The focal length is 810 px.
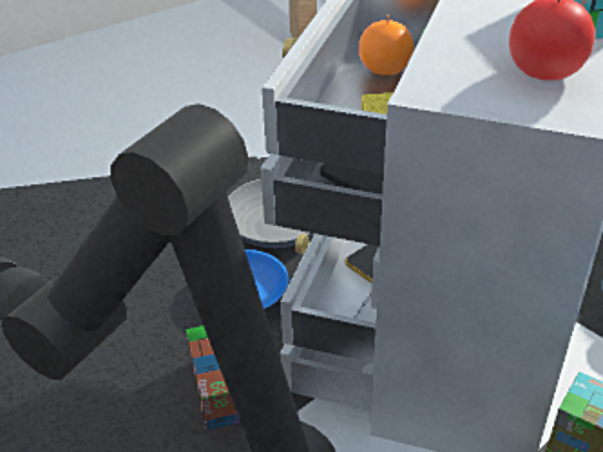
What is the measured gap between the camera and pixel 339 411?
3.385 feet

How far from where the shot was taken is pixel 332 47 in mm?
897

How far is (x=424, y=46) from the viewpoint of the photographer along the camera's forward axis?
789mm

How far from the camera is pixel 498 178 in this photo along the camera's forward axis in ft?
2.339

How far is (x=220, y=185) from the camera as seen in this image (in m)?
0.655

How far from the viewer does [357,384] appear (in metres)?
0.987

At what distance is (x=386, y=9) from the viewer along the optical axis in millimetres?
979

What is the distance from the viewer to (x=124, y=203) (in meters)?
0.666

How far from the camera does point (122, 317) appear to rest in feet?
2.568

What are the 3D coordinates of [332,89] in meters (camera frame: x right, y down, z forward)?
(0.034, -0.149, 0.904)
